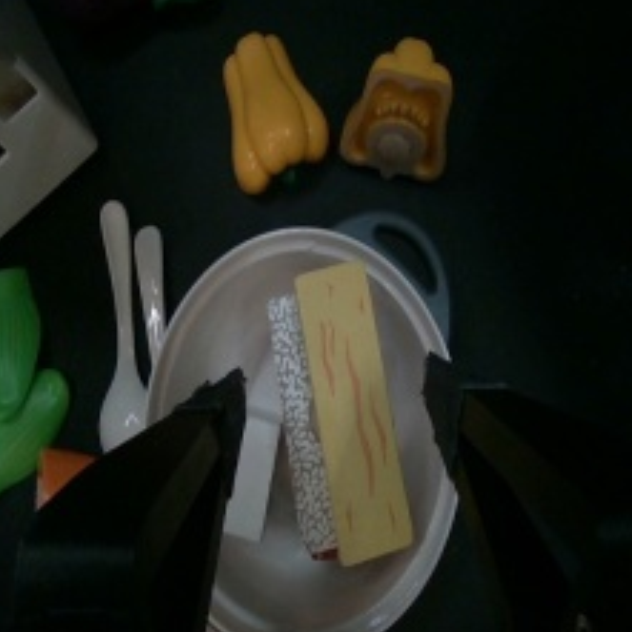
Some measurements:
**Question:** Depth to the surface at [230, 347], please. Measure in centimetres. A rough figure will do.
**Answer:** 20 centimetres

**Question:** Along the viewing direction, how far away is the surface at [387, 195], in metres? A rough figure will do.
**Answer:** 0.24 metres

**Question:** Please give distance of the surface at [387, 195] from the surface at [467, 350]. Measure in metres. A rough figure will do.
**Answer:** 0.07 metres

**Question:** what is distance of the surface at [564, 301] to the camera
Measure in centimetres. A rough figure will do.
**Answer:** 23 centimetres

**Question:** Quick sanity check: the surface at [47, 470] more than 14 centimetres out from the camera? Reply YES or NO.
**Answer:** YES

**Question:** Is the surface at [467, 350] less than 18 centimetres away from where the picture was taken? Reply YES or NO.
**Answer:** NO

